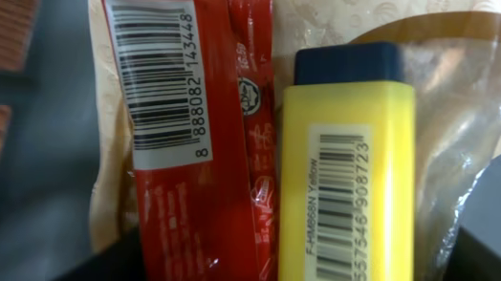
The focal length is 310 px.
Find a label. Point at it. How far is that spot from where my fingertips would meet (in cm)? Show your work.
Where the fingertips would meet: at (287, 219), depth ≈ 9.5 cm
Label: at (339, 175), depth ≈ 6.1 cm
Forward = object depth - fingertip depth = 6.1 - 9.5 = -3.4 cm
Right of the fingertips ≈ 1.1 cm
Down from the fingertips ≈ -2.1 cm
Distance = √(forward² + right² + down²) = √((-3.4)² + 1.1² + (-2.1)²) = 4.1 cm
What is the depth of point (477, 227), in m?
0.098
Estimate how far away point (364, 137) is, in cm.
6.1
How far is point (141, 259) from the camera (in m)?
0.066
